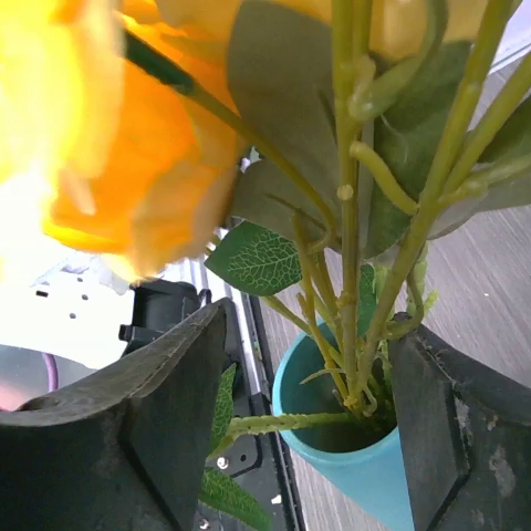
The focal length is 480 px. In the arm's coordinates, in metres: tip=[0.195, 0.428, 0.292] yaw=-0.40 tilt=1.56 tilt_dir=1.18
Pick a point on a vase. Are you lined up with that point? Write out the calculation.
Vase: pixel (357, 461)
Spot straight below the gripper: (467, 507)
Gap right in the image ~ -0.007 m
Gap up in the image ~ -0.025 m, ignoring height (the point only appears above the landing spot because of the viewpoint)
Image right, in the arm's axes = (cos(yaw), sin(yaw)) = (cos(-0.40), sin(-0.40)) = (0.921, -0.389)
Image up, in the arm's axes = (-sin(yaw), cos(yaw)) = (0.389, 0.921)
Move = gap right * image right + gap up * image up = -0.007 * (0.921, -0.389) + (-0.025) * (0.389, 0.921) = (-0.016, -0.020) m
New position = tip + move = (0.195, 0.428) + (-0.016, -0.020) = (0.179, 0.408) m
Distance to move = sqrt((-0.016)**2 + (-0.020)**2) = 0.026 m
Lined up (within 0.02 m)? 0.026 >= 0.02, so no
